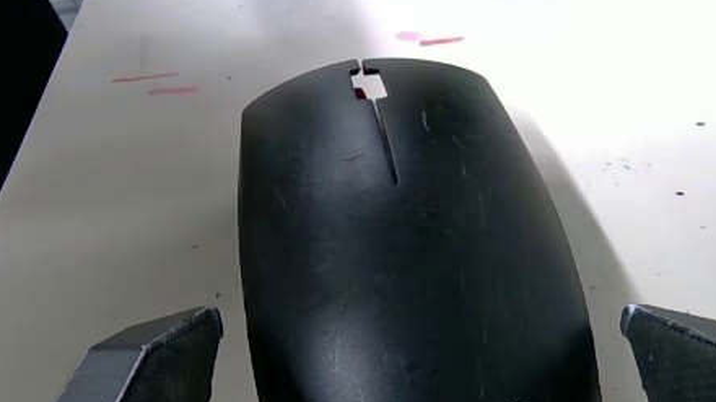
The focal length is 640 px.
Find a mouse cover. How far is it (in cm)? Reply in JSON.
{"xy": [419, 358], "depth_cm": 9.4}
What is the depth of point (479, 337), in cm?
9.5
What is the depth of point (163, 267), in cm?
14.7
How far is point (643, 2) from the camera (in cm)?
20.5
